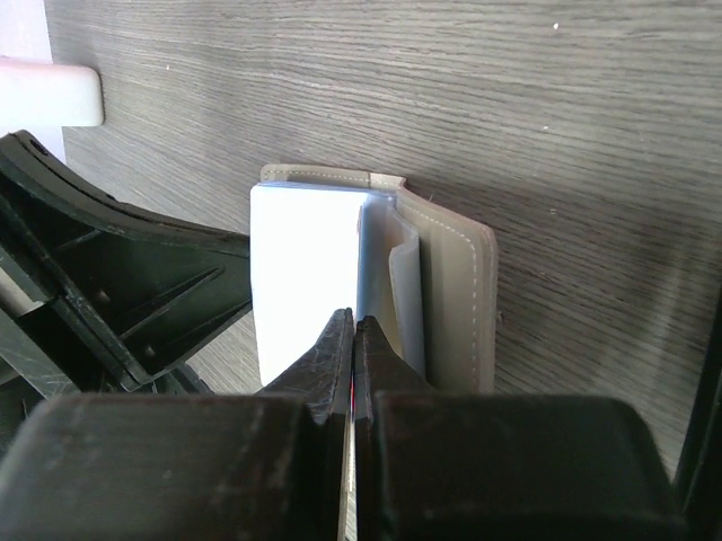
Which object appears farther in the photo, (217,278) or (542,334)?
(217,278)

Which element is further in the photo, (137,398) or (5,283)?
(5,283)

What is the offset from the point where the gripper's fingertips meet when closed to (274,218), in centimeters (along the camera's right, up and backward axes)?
(-3.2, 3.8, -2.3)

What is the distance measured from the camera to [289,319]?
0.582 ft

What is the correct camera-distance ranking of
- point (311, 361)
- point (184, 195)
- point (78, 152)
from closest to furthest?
1. point (311, 361)
2. point (184, 195)
3. point (78, 152)

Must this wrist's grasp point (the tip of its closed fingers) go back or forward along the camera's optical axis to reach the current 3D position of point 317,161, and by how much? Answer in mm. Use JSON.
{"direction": "forward", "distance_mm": 43}

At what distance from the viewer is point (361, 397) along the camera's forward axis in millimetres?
81

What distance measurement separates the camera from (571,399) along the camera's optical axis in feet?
0.114

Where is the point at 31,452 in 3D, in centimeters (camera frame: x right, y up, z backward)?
(-2.4, -1.3, -3.2)

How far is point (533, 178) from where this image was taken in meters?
0.128

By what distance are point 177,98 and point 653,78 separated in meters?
0.256

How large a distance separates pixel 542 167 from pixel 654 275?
0.135ft

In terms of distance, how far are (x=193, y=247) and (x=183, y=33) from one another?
5.86 inches

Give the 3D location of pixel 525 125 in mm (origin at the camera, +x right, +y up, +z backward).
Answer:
(47, 42, -127)

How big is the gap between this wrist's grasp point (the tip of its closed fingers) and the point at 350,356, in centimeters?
4.5

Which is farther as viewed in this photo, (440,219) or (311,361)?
(440,219)

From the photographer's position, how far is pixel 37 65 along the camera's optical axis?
32.8cm

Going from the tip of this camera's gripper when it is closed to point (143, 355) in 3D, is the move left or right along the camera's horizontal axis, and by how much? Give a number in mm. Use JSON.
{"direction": "left", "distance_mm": 85}

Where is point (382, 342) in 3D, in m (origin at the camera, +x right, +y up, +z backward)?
(0.005, -0.018, -0.113)

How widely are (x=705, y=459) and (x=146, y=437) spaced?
0.325ft

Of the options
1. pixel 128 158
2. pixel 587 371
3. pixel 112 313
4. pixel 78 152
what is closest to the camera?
pixel 587 371

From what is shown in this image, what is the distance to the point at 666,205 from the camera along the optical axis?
0.350 feet

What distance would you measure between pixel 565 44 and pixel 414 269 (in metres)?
0.075

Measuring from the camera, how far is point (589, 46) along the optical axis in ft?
0.364

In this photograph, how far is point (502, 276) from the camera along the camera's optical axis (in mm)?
141

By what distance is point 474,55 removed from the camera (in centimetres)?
13.3

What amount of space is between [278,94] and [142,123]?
167 millimetres
